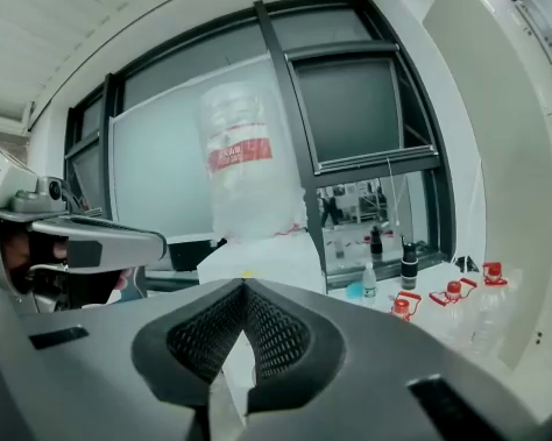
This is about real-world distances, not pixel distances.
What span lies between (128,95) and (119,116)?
272 millimetres

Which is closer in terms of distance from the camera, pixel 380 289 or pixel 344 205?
pixel 380 289

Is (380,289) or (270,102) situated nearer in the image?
(270,102)

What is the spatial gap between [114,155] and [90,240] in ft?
6.072

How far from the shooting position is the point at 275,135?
434 mm

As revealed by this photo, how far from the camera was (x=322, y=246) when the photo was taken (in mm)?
987

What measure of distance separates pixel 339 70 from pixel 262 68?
0.550 metres

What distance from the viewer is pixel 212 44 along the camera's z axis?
1007 mm

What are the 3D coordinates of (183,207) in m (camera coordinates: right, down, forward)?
(-0.664, -0.083, 1.154)

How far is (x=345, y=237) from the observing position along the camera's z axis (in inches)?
51.40

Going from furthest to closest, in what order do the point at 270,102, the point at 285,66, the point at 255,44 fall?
the point at 255,44 → the point at 285,66 → the point at 270,102

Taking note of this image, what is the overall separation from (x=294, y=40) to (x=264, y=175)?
1.409 metres

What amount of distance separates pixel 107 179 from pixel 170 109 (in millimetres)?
895

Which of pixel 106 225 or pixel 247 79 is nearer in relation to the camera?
pixel 106 225

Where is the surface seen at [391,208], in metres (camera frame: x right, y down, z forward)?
(0.919, -0.072, 1.302)

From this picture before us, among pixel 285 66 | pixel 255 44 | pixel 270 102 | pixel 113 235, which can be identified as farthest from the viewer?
pixel 255 44

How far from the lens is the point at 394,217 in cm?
132.8

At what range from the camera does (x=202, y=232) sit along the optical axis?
1.167 meters

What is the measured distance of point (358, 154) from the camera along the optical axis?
1119mm

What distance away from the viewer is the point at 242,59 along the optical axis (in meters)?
1.011

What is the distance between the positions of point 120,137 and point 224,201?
1.630 metres

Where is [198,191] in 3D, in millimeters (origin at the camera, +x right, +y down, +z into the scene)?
(-533, -196, 1124)

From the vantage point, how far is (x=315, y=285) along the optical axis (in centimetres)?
38.8
